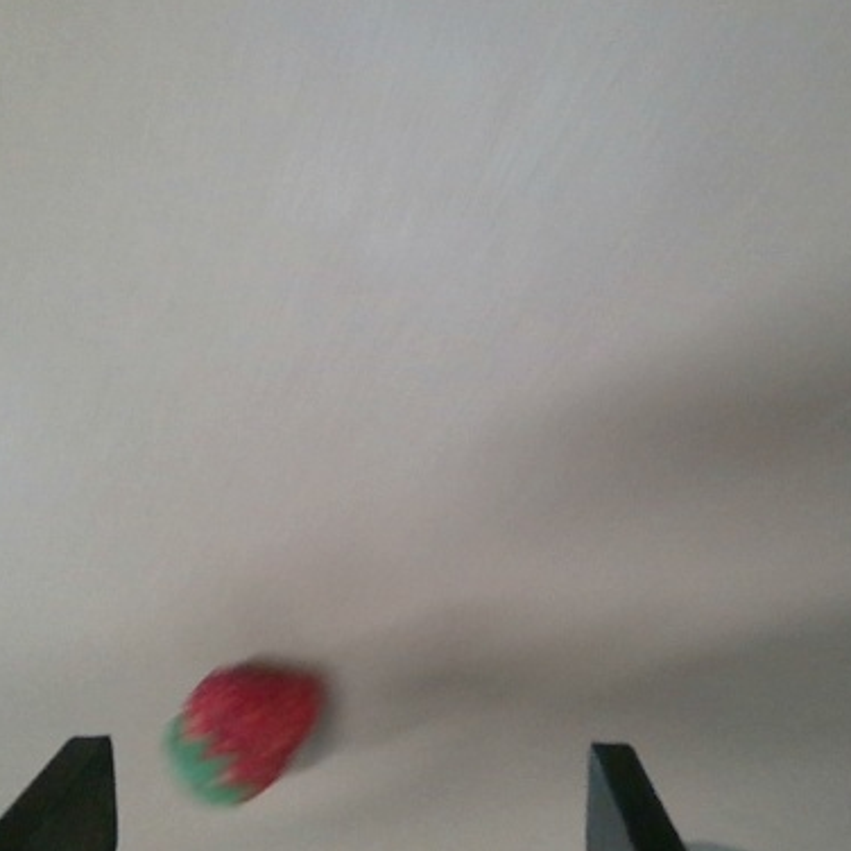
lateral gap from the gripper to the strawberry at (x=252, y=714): Left: 3 cm.
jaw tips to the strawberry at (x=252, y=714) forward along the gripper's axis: 6 cm.
